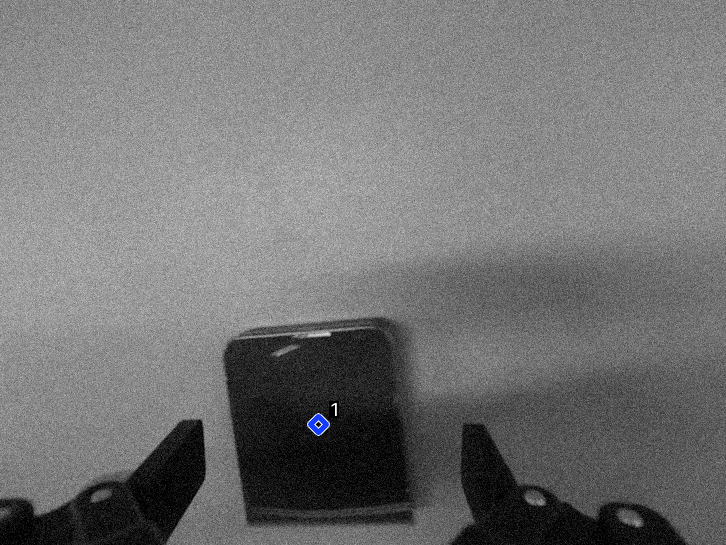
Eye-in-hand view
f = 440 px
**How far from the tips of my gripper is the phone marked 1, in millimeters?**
About 20 mm from the phone marked 1.

